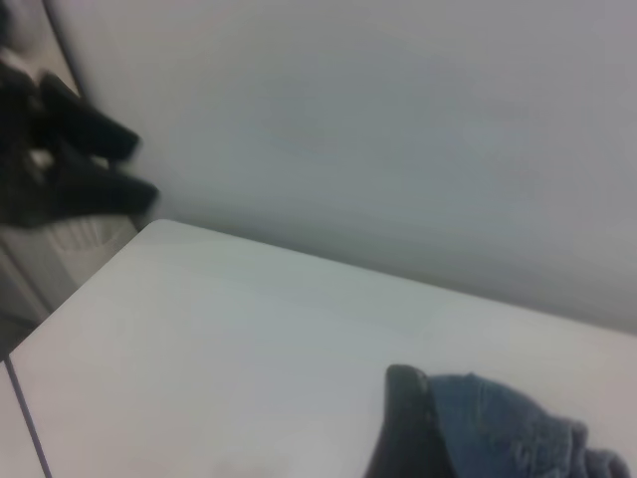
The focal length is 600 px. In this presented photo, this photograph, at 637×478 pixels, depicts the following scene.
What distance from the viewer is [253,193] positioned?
113.8cm

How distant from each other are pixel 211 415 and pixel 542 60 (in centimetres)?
62.2

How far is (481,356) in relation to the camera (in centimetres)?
84.2

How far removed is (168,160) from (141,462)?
0.601 meters

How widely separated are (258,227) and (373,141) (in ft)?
1.192

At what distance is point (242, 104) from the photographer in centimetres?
98.9

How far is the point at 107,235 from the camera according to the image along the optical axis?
4.160 feet

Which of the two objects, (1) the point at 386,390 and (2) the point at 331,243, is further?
(2) the point at 331,243

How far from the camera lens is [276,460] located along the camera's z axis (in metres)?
0.766

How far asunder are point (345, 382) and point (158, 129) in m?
0.605

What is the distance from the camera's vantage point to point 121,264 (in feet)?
3.740

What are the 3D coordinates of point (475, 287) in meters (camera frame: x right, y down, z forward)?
(0.271, 0.070, 1.019)

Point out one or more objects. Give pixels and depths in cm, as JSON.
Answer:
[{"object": "pants", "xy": [497, 429], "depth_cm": 71.9}]

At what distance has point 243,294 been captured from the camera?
102.1cm

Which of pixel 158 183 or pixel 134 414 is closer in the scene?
pixel 134 414

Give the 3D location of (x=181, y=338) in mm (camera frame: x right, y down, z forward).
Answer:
(-210, 147, 962)

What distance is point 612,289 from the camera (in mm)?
891

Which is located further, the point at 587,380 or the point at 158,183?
the point at 158,183
